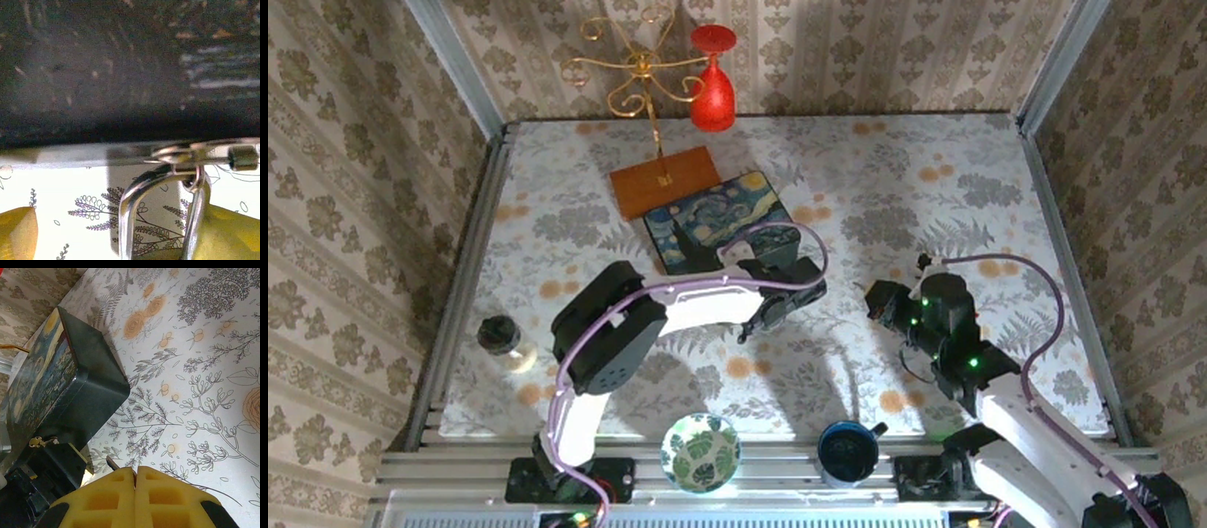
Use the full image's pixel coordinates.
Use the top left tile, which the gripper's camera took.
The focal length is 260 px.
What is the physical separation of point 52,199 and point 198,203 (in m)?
0.06

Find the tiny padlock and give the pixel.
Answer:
(126, 230)

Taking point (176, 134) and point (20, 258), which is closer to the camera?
point (176, 134)

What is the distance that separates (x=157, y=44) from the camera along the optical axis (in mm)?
40

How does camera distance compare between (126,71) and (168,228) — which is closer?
(126,71)

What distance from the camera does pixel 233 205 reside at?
11.7cm

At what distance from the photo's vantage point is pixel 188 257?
0.09 m

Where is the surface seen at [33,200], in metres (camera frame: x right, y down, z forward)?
(-0.043, 0.032, 0.116)

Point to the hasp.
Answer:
[245,157]

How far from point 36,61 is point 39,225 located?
0.09 metres

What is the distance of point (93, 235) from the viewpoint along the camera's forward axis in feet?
0.37

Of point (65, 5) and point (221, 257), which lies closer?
point (65, 5)

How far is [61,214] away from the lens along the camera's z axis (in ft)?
0.38

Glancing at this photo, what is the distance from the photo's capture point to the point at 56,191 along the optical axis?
0.383ft

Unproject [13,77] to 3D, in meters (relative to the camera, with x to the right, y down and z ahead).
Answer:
(-0.018, -0.008, 0.039)

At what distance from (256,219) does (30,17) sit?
0.08 m

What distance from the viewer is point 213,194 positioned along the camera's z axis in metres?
0.12

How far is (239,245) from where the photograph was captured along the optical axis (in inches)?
2.66
